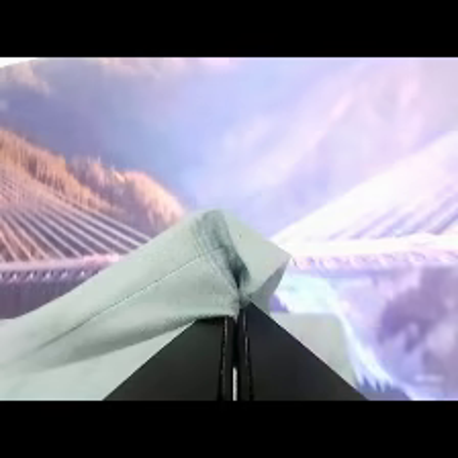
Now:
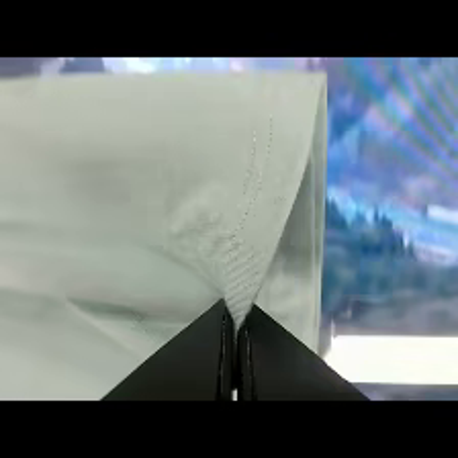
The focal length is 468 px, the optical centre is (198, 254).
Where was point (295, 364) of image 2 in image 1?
on the gripper
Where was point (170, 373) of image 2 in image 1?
on the gripper
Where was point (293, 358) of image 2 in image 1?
on the gripper
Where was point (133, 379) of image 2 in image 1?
on the gripper
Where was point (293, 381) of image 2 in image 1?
on the gripper
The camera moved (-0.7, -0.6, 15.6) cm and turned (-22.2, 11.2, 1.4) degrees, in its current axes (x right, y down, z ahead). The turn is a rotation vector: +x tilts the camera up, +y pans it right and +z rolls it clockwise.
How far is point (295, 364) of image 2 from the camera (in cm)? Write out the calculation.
In image 1: it moves with the camera, so can't triangulate
Estimated depth ≈ 11.9 cm
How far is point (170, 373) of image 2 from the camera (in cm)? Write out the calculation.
In image 1: it moves with the camera, so can't triangulate
Estimated depth ≈ 11.4 cm
